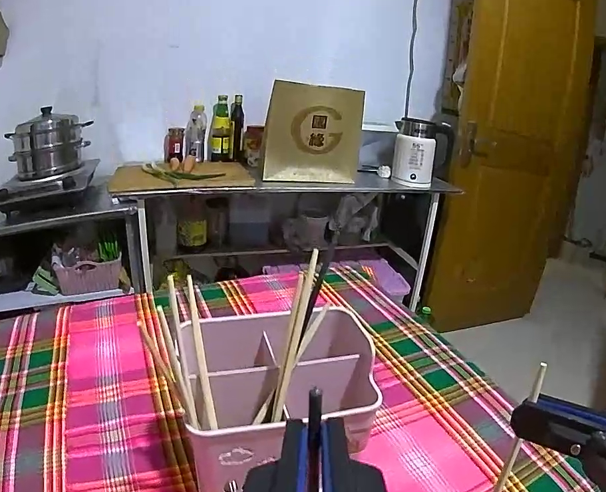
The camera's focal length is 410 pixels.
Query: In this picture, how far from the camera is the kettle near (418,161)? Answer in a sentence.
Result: Measured from the camera, the kettle near (418,161) is 1.36 meters away.
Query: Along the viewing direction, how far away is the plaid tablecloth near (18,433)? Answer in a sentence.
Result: Relative to the camera, the plaid tablecloth near (18,433) sits at a depth of 0.33 meters.
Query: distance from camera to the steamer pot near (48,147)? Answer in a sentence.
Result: The depth of the steamer pot near (48,147) is 1.08 meters.
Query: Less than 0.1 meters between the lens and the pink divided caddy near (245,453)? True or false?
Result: False
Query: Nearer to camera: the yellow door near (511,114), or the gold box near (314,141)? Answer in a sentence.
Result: Looking at the yellow door near (511,114) and the gold box near (314,141), the camera sits closer to the gold box.
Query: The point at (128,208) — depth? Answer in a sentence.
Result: By my estimate, the point at (128,208) is 1.09 meters from the camera.
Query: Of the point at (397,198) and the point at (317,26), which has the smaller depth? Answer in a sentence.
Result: In the depth comparison of the point at (397,198) and the point at (317,26), the closer one is the point at (317,26).
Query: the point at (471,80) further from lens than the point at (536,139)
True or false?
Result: False
